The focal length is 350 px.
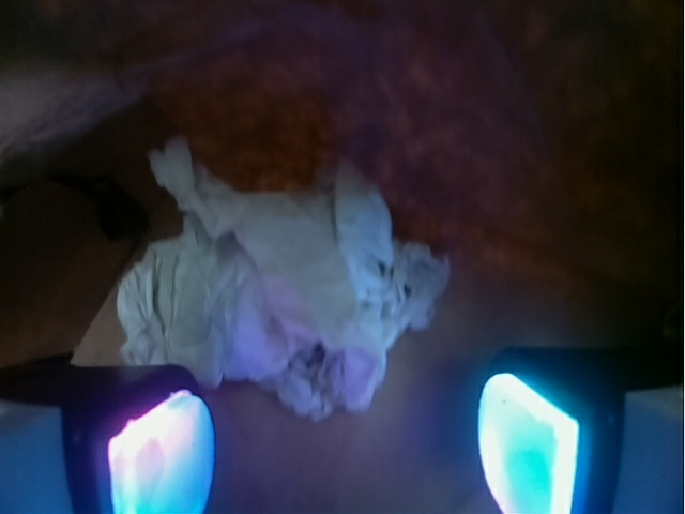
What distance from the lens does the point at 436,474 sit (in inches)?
2.90

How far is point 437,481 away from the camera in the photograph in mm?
73

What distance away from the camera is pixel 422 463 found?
0.075 meters

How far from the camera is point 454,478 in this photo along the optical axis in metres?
0.073
